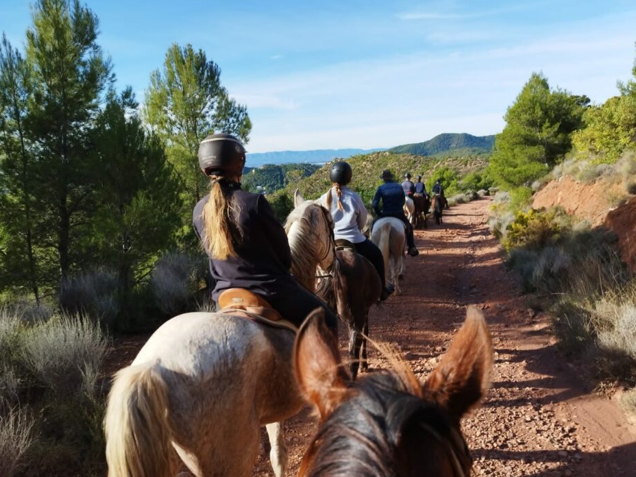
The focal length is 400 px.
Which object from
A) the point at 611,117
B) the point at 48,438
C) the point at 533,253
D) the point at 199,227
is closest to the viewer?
the point at 199,227

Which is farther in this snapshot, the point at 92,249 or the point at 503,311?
the point at 92,249

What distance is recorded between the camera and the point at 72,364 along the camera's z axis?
4685 mm

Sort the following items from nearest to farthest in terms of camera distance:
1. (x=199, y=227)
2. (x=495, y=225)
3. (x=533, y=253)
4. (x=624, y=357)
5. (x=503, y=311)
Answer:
(x=199, y=227)
(x=624, y=357)
(x=503, y=311)
(x=533, y=253)
(x=495, y=225)

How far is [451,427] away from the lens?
105cm

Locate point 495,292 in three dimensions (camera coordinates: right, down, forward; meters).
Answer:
(4.15, 1.27, 9.23)

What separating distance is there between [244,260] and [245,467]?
1209 millimetres

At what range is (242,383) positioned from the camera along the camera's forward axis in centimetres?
221

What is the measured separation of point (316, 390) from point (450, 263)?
1230 cm

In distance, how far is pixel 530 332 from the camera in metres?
6.74

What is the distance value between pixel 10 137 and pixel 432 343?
40.3 ft

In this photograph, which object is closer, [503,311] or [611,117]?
[503,311]

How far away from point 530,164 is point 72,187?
19.5 meters

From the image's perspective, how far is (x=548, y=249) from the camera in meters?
9.79

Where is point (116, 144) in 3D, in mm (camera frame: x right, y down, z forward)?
(-5335, -2498, 10655)

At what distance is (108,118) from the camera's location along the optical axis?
1131 centimetres

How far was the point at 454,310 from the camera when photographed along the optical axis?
8.45 metres

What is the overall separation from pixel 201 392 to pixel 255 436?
1.61 ft

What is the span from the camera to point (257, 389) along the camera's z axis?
2358 millimetres

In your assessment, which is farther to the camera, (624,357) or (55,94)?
(55,94)

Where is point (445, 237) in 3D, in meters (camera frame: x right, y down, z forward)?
(5.76, -0.04, 17.87)

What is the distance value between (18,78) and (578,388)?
47.7 ft

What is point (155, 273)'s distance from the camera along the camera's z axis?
875 cm
